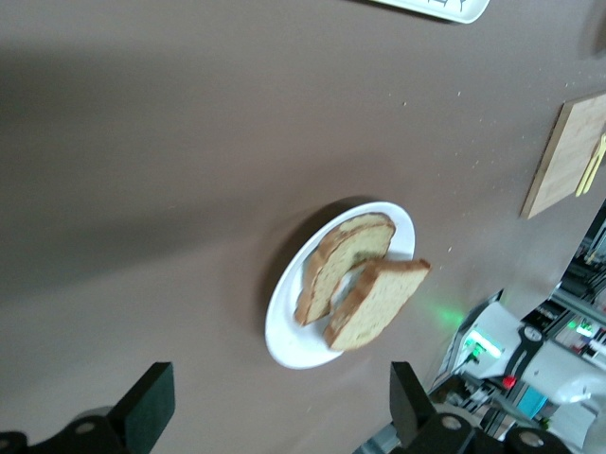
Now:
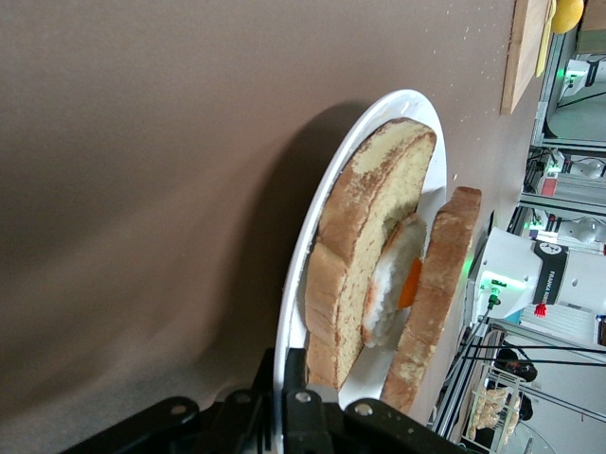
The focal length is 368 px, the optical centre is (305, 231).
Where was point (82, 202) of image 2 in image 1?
[252, 214]
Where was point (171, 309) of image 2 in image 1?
[261, 256]
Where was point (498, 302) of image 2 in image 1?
[477, 361]
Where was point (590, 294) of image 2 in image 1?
[547, 381]
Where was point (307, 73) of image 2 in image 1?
[344, 183]
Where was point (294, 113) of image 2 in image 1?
[332, 198]
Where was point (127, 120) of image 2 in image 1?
[272, 194]
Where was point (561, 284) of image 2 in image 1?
[528, 364]
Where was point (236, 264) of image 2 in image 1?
[288, 249]
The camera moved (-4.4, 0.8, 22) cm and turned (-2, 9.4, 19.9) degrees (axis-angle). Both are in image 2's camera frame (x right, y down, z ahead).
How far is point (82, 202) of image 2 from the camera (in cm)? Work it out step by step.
Same point in image 1: (252, 214)
Lens distortion: small
Corrected for the turn = (252, 214) rotated by (2, -9.4, -19.9) degrees = (184, 231)
Shift in x = 184 - 82 = 102 px
Pixels from centre = 184 - 305 = -121 px
Depth = (focal length * move right - pixels from centre * move ahead) / shift = (368 * (-4.4) - (-121) * 22) / 102 = (-1619.2 - (-2662)) / 102 = 1042.8 / 102 = 10.2 cm
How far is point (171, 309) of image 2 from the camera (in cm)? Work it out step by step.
Same point in image 1: (261, 256)
Lens distortion: small
Corrected for the turn = (261, 256) rotated by (2, -9.4, -19.9) degrees = (209, 268)
Shift in y = 268 - 309 = -41 px
Pixels from centre = 268 - 231 = 37 px
Depth = (focal length * move down - pixels from centre * move ahead) / shift = (368 * 0.8 - 37 * 22) / (-41) = (294.4 - 814) / (-41) = -519.6 / (-41) = 12.7 cm
